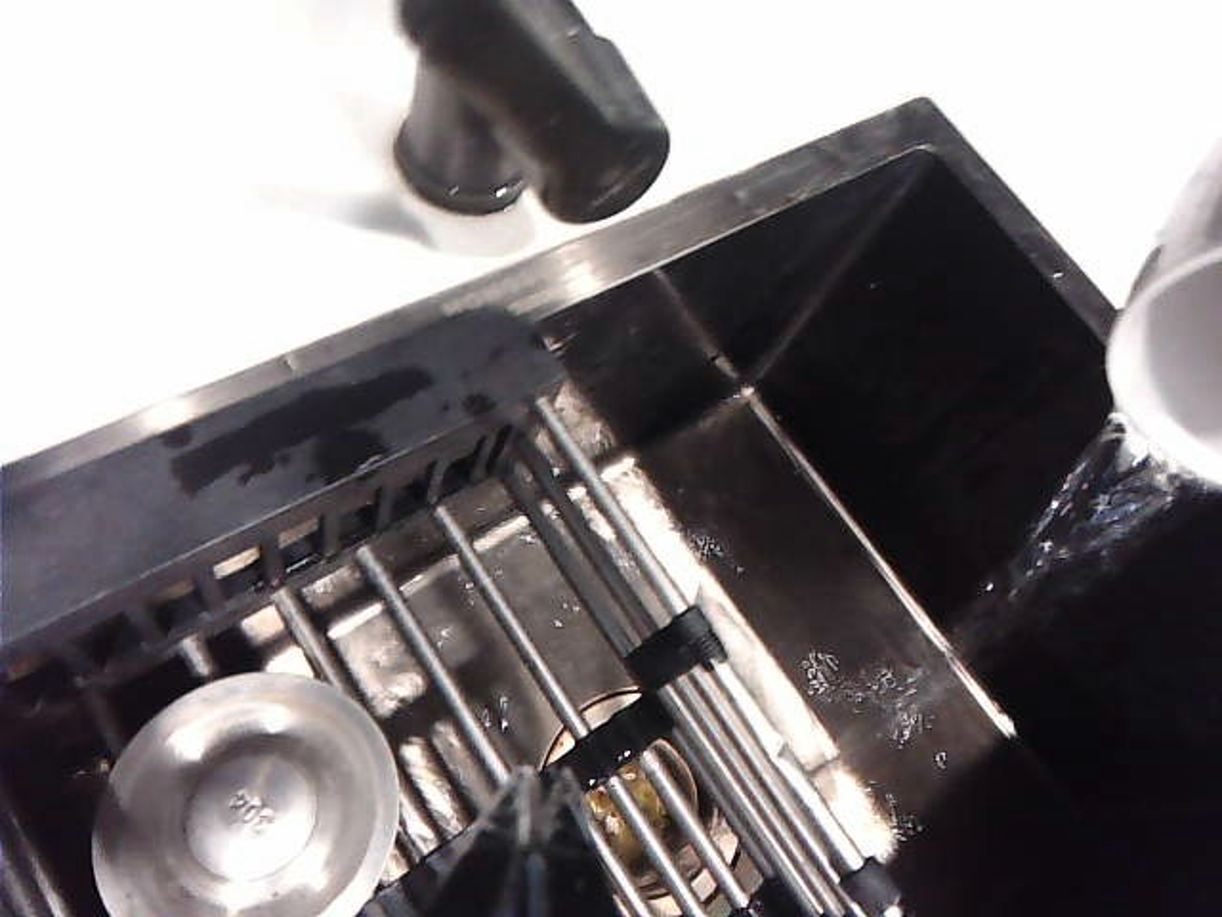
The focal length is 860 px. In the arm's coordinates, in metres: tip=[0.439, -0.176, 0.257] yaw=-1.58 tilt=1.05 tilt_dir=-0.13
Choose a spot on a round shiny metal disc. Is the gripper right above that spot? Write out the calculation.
Round shiny metal disc: pixel (252, 801)
Going straight down, the gripper lands at: (459, 901)
Error right in the image ≈ -0.061 m
Error up in the image ≈ 0.027 m
Image right, in the arm's axes = (cos(yaw), sin(yaw)) = (cos(-1.58), sin(-1.58)) = (-0.009, -1.000)
Image up, in the arm's axes = (-sin(yaw), cos(yaw)) = (1.000, -0.009)
Move = error right × image right + error up × image up = -0.061 × (-0.009, -1.000) + 0.027 × (1.000, -0.009) = (0.028, 0.061) m
Goal = tip + move = (0.439, -0.176) + (0.028, 0.061) = (0.467, -0.115) m
Distance to move = √(0.028² + 0.061²) = 0.067 m
Lined up (within 0.02 m)? 0.067 ≥ 0.02, so no
